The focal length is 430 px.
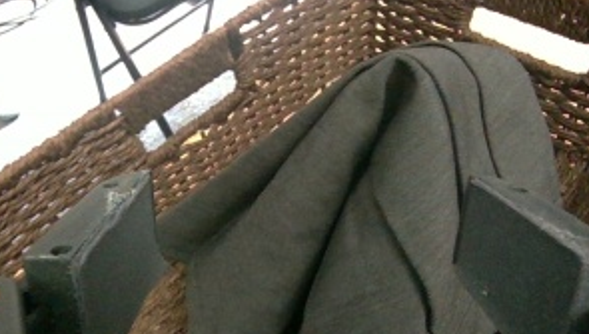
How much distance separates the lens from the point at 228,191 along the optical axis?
0.216 m

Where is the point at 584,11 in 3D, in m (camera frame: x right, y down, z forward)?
(0.165, -0.089, 0.261)

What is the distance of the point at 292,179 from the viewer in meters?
0.185

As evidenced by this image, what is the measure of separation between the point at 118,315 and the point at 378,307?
0.350ft

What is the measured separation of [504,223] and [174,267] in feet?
0.830

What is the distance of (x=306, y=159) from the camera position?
0.183 m

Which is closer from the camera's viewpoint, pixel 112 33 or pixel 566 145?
pixel 566 145

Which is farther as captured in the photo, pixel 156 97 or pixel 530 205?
pixel 156 97

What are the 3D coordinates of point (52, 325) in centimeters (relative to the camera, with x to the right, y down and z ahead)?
(-3.9, 2.5, 6.6)

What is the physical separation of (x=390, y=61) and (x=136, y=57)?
1307 mm

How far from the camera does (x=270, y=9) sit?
282 mm

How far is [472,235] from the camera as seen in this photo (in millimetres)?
96

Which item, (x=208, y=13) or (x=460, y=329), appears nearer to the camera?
(x=460, y=329)

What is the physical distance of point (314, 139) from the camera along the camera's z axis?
18.3 cm

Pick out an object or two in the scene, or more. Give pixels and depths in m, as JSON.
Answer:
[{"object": "dark grey cloth", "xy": [364, 247], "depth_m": 0.166}]

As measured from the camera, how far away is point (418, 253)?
0.155 metres

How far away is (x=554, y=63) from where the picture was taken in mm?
292

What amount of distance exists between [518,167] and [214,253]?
162mm
